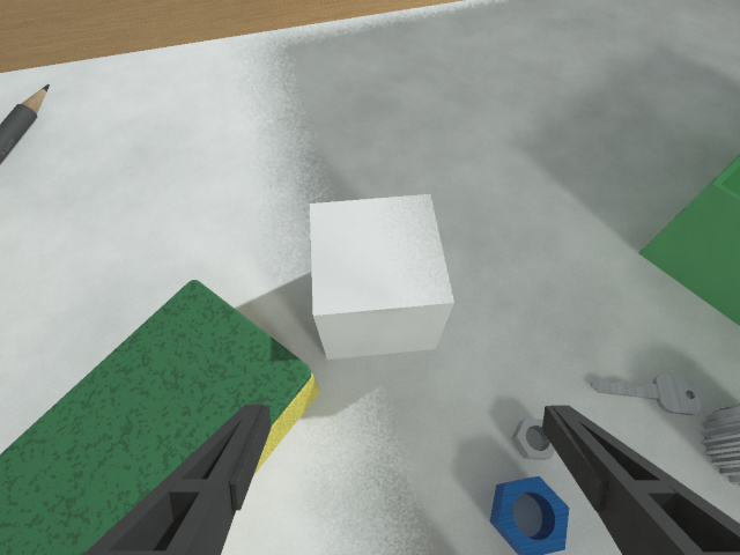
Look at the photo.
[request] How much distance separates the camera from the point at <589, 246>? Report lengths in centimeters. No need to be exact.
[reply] 24 centimeters
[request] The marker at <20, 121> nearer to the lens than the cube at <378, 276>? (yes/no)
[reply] No
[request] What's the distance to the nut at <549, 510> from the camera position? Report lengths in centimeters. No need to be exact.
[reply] 16 centimeters
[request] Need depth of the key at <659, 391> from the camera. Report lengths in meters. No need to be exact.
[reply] 0.19 meters
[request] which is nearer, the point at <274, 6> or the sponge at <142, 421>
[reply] The sponge at <142, 421>
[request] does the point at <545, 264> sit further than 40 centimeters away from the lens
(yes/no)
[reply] No
